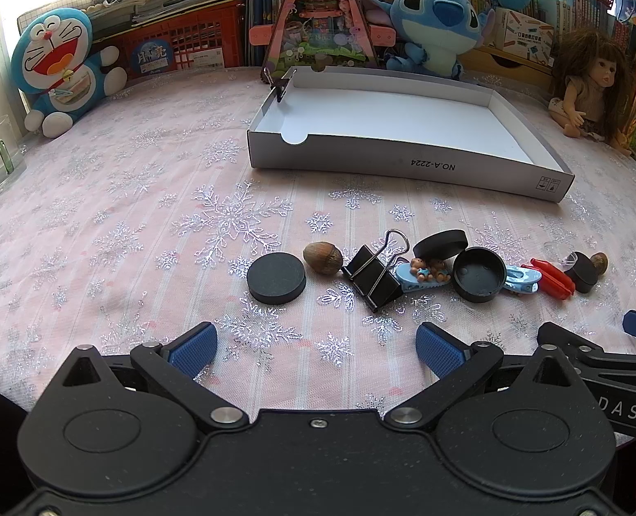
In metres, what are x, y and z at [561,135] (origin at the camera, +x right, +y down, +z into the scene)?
(0.404, -0.202, 0.356)

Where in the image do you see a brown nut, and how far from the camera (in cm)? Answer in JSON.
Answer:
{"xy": [322, 259], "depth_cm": 17.3}

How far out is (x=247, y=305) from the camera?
0.543 feet

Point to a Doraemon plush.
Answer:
(60, 72)

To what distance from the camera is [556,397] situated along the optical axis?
53 mm

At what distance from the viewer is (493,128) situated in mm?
326

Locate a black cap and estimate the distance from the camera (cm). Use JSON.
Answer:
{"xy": [479, 274], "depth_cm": 16.6}

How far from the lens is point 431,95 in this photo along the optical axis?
0.38 m

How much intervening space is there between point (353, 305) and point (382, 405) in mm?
58

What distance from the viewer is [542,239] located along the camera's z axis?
20.2 cm

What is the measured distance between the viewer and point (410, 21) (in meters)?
0.34

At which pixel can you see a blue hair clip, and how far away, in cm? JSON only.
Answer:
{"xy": [423, 275], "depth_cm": 16.2}

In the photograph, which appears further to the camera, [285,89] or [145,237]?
[285,89]

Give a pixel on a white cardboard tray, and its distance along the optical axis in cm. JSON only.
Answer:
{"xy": [402, 158], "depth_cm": 22.4}

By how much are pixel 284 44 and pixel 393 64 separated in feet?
0.55

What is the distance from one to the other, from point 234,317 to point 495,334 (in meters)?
0.15

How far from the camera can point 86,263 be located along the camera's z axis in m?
0.18

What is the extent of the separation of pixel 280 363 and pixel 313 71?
38.9 cm

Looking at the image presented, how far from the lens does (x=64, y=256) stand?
18.4cm

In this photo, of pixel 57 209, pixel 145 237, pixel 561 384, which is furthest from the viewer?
pixel 57 209

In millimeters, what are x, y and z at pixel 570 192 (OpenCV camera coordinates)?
(282, -72, 250)

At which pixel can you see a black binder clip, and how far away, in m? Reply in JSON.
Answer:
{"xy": [373, 273], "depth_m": 0.168}

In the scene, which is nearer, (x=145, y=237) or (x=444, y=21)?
(x=145, y=237)
